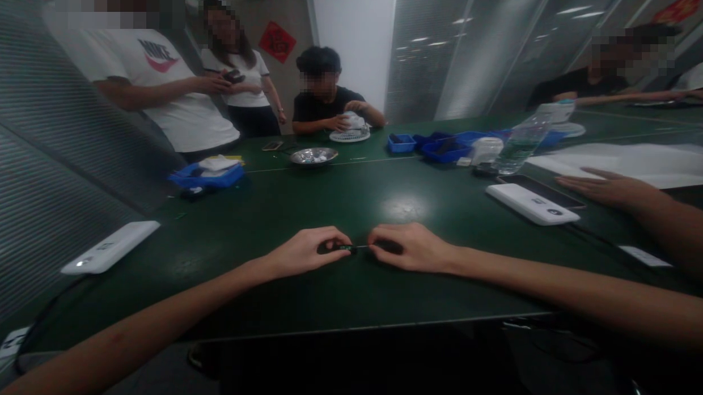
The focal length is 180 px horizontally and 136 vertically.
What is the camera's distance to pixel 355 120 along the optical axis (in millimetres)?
866

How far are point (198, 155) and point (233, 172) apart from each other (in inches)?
22.25

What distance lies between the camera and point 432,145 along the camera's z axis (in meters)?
0.683

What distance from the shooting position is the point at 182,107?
715mm

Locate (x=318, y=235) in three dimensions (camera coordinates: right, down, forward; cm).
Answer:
(-5.5, 8.5, 29.7)

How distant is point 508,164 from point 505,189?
16.4 cm

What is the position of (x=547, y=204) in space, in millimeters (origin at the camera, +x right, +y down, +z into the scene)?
(411, 18, 407)

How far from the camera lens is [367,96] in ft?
10.536

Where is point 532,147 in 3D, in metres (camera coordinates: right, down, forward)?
(0.495, -0.183, 0.518)

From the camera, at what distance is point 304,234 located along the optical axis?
11.50 inches

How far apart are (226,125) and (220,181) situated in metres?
0.630

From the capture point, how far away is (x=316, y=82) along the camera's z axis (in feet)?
3.238

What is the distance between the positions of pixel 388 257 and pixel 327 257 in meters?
0.097

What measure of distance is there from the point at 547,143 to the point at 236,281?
111.0 centimetres

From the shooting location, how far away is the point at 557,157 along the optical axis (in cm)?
65.6

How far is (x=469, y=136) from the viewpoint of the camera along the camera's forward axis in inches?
29.95

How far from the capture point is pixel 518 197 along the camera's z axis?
0.435 metres

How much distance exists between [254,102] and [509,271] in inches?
79.64
